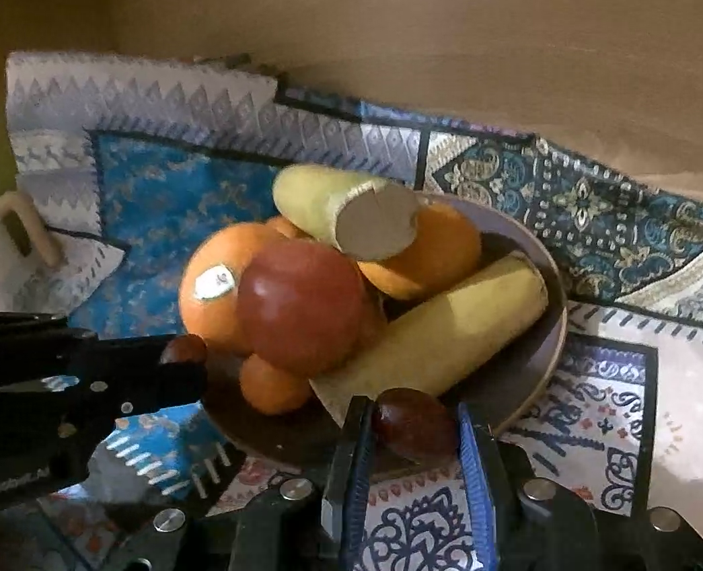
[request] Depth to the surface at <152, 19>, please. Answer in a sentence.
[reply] The depth of the surface at <152, 19> is 348 mm.
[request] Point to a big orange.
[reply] <215, 286>
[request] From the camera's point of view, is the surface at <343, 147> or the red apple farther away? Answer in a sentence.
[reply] As for the red apple and the surface at <343, 147>, the farther away is the surface at <343, 147>.
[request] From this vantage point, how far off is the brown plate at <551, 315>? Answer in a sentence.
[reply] The brown plate at <551, 315> sits 171 mm from the camera.
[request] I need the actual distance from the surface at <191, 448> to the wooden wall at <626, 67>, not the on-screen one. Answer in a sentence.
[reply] Taking depth into account, the surface at <191, 448> and the wooden wall at <626, 67> are 324 mm apart.
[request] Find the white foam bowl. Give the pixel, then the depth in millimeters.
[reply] This image doesn't seem to have a white foam bowl in it.
